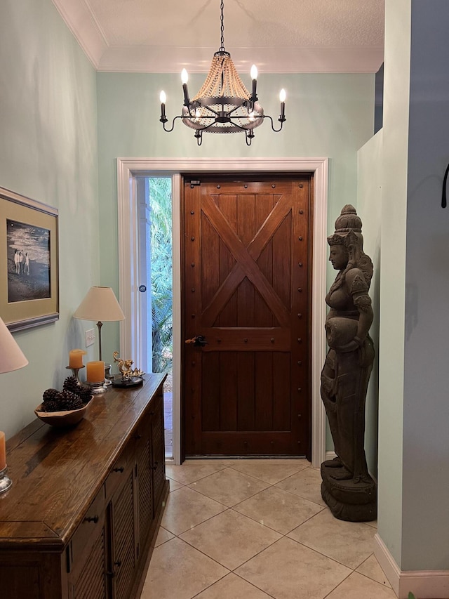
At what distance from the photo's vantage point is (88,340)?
2.82 m

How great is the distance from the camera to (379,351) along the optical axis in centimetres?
244

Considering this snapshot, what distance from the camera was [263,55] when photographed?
3.06 meters

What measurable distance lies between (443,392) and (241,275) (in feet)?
5.65

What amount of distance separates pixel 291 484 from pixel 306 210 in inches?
77.7

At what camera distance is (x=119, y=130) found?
3.13 m

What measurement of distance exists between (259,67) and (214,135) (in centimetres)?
57

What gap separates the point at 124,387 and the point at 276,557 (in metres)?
1.18

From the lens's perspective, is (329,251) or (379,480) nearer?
(379,480)

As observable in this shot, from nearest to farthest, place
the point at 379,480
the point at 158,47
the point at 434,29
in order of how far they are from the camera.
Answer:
1. the point at 434,29
2. the point at 379,480
3. the point at 158,47

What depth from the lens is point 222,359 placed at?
11.0 ft

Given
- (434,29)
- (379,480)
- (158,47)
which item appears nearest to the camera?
(434,29)

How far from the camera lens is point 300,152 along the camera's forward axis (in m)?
3.16

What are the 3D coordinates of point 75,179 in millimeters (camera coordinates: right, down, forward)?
(-908, -731, 2652)

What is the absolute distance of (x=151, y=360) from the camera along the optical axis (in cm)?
514

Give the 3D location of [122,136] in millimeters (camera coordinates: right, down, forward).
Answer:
(-735, -1172, 3135)

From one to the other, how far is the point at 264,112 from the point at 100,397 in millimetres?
2267

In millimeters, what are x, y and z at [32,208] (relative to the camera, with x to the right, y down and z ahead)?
(-872, -411, 1979)

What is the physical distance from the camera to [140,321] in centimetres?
411

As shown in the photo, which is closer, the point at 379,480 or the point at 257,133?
the point at 379,480

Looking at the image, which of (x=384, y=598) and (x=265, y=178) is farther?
(x=265, y=178)

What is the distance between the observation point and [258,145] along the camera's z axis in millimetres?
3145

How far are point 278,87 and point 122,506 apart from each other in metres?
2.86
